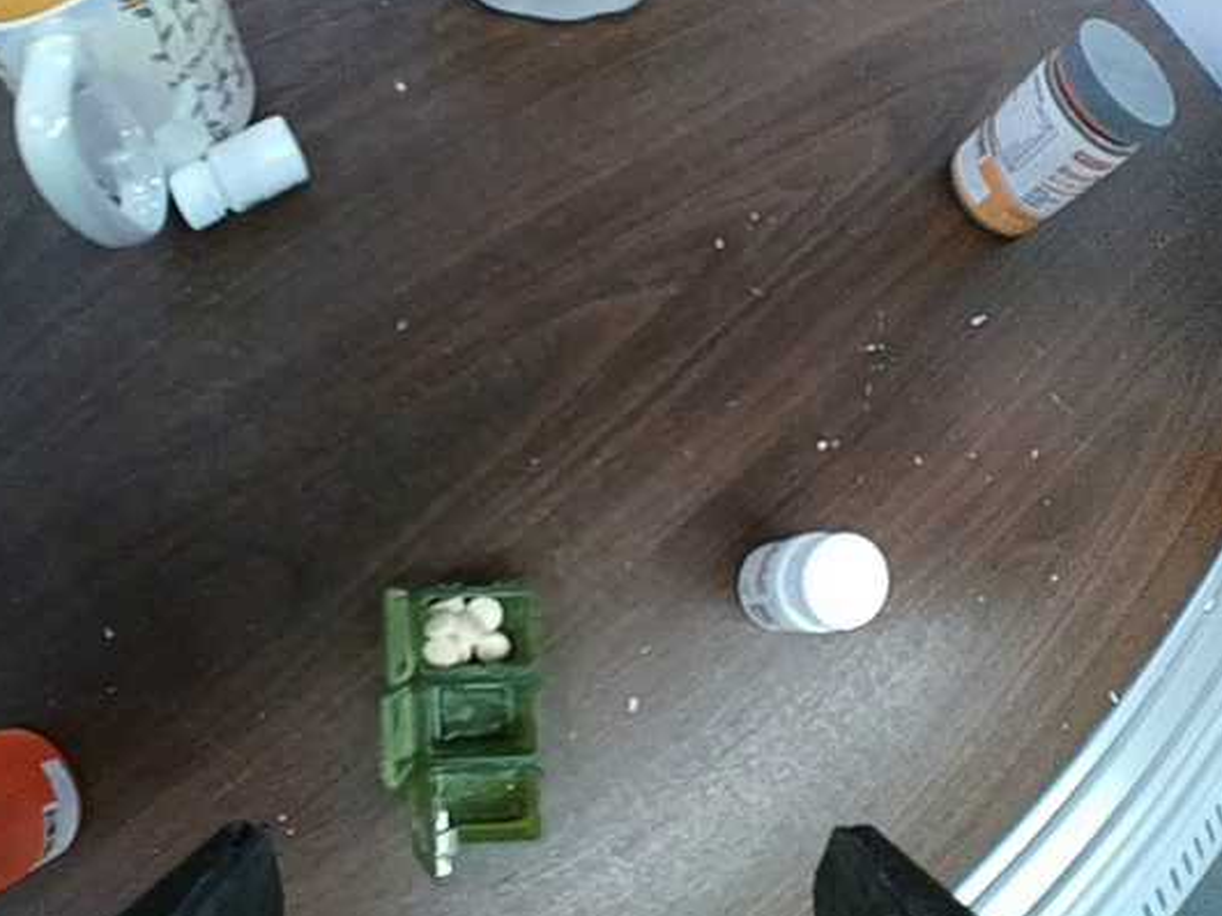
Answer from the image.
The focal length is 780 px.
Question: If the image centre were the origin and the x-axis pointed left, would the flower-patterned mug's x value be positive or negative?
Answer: positive

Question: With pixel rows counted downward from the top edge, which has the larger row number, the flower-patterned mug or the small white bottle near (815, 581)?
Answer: the small white bottle

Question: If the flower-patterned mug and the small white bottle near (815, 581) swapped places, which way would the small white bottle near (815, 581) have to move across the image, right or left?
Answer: left

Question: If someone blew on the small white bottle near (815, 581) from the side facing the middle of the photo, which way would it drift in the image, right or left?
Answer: right

